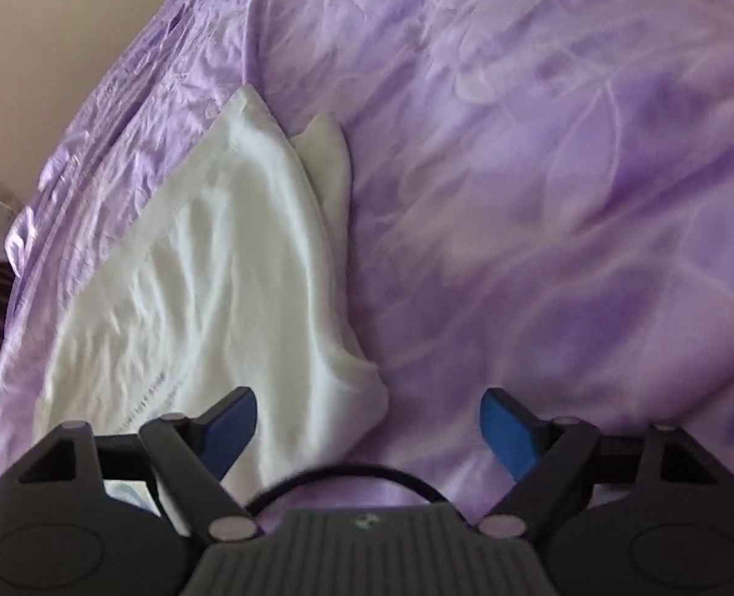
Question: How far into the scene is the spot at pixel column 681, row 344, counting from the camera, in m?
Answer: 0.098

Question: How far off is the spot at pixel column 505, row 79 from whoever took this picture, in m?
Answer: 0.190

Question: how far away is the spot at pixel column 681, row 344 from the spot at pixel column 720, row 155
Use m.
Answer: 0.068

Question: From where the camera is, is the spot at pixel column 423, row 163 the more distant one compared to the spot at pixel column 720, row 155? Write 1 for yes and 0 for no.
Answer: 1

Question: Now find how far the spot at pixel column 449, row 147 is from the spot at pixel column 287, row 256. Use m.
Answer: 0.097

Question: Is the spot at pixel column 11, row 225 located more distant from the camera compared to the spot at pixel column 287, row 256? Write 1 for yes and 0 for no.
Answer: 1

